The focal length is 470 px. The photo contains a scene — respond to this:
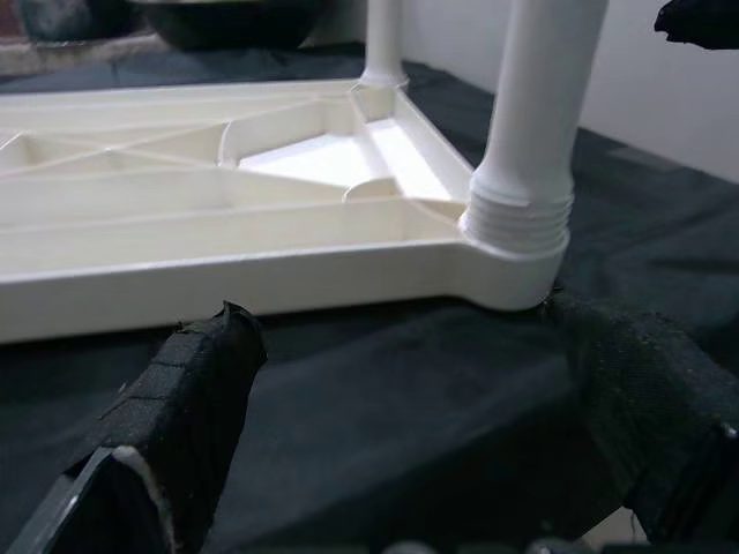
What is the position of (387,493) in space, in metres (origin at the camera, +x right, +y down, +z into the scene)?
(0.005, 0.075, 0.160)

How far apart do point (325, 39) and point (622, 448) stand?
932 mm

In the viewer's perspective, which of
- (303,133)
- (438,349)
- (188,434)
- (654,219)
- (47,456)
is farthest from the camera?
(303,133)

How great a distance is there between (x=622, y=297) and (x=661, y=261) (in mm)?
57

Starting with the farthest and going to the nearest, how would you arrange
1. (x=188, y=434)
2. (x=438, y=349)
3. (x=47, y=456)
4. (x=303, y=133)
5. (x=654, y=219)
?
(x=303, y=133)
(x=654, y=219)
(x=438, y=349)
(x=47, y=456)
(x=188, y=434)

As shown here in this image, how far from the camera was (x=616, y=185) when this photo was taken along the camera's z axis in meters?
0.376

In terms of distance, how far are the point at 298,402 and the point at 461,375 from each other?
7.0cm

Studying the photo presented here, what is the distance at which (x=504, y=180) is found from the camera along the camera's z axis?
7.85 inches

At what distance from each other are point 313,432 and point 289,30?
0.791 metres

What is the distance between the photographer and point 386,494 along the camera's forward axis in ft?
0.525

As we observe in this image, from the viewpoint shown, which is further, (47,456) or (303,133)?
(303,133)

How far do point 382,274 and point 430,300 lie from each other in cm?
3.7

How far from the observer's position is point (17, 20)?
894mm

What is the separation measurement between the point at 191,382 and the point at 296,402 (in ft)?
0.406

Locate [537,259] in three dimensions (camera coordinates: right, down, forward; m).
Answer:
(0.074, -0.007, 0.210)

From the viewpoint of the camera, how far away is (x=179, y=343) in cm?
8.1

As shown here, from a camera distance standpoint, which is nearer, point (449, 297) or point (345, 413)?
point (345, 413)

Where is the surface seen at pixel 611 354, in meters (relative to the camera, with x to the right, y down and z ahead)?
(0.041, 0.014, 0.080)

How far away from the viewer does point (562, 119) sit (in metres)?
0.182

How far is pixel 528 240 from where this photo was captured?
8.07 inches

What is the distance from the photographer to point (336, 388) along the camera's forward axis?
0.642 ft

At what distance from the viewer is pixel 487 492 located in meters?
0.180

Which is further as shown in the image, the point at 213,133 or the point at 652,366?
the point at 213,133
